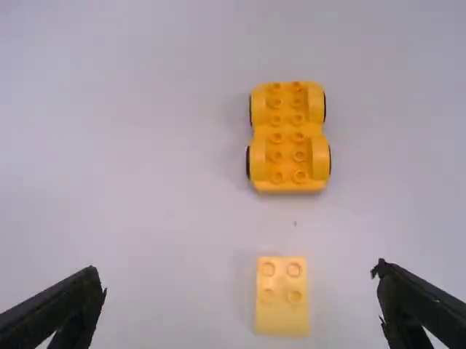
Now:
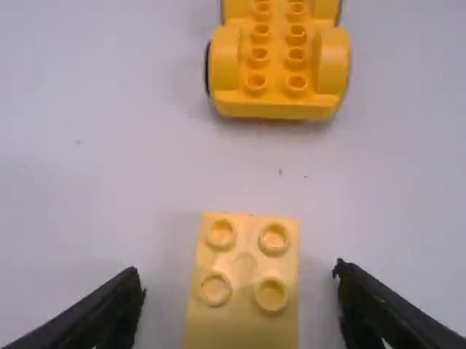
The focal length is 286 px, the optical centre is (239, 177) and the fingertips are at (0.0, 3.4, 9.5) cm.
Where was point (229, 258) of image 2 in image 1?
[272, 280]
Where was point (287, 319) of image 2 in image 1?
[303, 308]
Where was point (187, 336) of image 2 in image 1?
[258, 318]
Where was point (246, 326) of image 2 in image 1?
[285, 312]
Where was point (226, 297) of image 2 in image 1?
[273, 299]
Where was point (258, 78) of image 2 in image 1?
[278, 174]
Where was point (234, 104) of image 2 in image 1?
[265, 189]
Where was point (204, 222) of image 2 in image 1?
[259, 263]
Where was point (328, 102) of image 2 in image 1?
[319, 185]
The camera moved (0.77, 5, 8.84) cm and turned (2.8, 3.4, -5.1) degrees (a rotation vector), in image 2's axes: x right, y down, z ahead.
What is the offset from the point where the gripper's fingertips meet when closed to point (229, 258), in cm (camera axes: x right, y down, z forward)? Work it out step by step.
Match in image 1: (272, 280)
Lens distortion: small, but the point shifts too little to triangulate reliably
Estimated depth ~ 8.7 cm
Right of the camera = (x - centre x) * depth / focal length = (229 - 239) * 8.7 / 286 = -0.3 cm
Down from the camera = (y - centre y) * depth / focal length = (258 - 177) * 8.7 / 286 = 2.5 cm
From the fingertips = (right, down, depth) - fingertips = (-0.3, 2.5, 8.7) - (0.0, 3.4, 9.5) = (-0.3, -0.9, -0.8) cm
Between the fingers? maybe
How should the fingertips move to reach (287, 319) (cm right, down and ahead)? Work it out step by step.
Match in image 1: (303, 308)
Lens distortion: small, but the point shifts too little to triangulate reliably
Estimated depth ~ 7.9 cm
Right of the camera = (x - centre x) * depth / focal length = (287 - 239) * 7.9 / 286 = 1.3 cm
Down from the camera = (y - centre y) * depth / focal length = (319 - 177) * 7.9 / 286 = 3.9 cm
From the fingertips = (right, down, depth) - fingertips = (1.3, 3.9, 7.9) - (0.0, 3.4, 9.5) = (1.3, 0.5, -1.6) cm
Between the fingers? yes
